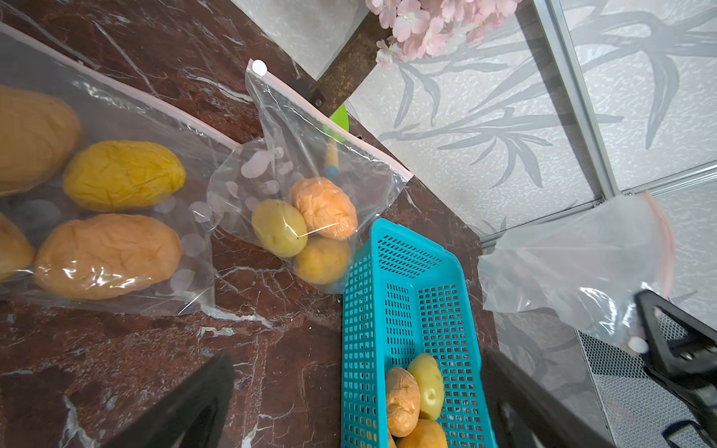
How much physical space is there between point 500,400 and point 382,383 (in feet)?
0.708

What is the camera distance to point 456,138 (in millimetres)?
670

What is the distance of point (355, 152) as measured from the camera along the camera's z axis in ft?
1.169

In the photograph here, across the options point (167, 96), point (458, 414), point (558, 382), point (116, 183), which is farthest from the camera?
point (558, 382)

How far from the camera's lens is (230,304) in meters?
0.290

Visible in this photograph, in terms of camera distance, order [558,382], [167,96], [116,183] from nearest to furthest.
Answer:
[116,183] → [167,96] → [558,382]

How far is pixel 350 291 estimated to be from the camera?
0.373 meters

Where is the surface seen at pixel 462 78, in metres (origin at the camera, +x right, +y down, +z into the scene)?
(0.232, -0.297, 0.554)

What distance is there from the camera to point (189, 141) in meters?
0.308

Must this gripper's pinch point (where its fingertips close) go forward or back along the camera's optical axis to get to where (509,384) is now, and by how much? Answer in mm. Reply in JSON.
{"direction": "back", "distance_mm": 18}

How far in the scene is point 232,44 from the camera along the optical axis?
42.1cm

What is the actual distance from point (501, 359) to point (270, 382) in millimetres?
287

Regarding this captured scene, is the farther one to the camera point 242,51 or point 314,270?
point 242,51

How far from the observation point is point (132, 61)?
0.303 meters

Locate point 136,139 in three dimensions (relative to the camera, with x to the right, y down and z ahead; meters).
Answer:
(-0.233, -0.083, 0.265)

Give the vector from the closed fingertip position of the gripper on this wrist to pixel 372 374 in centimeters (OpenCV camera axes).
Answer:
(1.7, 11.2, 19.2)

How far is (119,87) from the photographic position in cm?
27.1

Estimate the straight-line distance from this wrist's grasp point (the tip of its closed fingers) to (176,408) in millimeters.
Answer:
56

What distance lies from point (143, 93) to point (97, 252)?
19.2 cm

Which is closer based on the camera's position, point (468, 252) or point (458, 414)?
point (458, 414)

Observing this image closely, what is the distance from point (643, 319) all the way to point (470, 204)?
0.603m

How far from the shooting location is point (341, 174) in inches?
13.84

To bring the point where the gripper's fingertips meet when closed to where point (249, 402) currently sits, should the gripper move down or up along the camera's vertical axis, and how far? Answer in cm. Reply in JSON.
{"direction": "down", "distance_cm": 13.1}

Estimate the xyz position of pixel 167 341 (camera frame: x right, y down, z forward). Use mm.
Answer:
(-182, 107, 241)

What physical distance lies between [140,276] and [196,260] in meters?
0.073

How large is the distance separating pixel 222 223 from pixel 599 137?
0.797 meters

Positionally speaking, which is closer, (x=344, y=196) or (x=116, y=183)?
(x=116, y=183)
